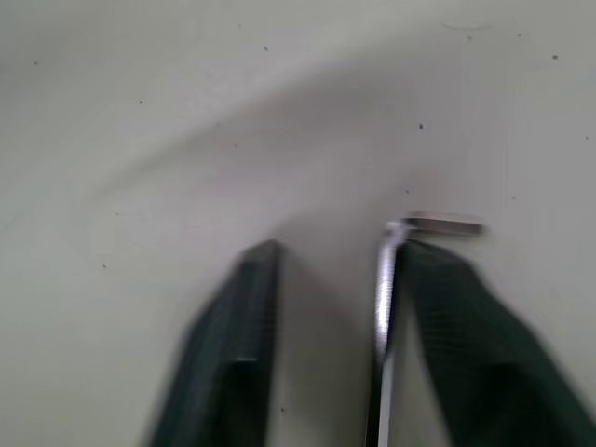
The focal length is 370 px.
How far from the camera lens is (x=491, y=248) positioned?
0.312 ft

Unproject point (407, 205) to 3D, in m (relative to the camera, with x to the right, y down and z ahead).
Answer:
(0.031, -0.005, 0.101)

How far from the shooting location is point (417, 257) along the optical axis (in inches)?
3.25

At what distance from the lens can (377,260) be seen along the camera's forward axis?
0.102 meters

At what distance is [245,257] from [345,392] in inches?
1.64

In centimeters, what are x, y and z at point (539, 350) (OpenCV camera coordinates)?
(4.4, 2.3, 6.5)

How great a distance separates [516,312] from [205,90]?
109 millimetres

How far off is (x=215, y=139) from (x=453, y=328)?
0.084m

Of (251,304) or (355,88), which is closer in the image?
(251,304)

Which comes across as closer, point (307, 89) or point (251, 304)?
point (251, 304)

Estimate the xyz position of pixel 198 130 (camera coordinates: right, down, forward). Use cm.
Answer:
(-3.0, -2.9, 11.6)

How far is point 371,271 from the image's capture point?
0.335 ft

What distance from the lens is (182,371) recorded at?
62 millimetres

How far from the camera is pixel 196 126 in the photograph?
11.6cm

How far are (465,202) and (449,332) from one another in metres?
0.041

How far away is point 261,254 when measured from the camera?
0.083m

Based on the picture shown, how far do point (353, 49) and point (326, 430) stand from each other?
10.5cm

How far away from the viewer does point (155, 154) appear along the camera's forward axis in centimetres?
11.6

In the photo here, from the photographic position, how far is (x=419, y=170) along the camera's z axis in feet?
0.334
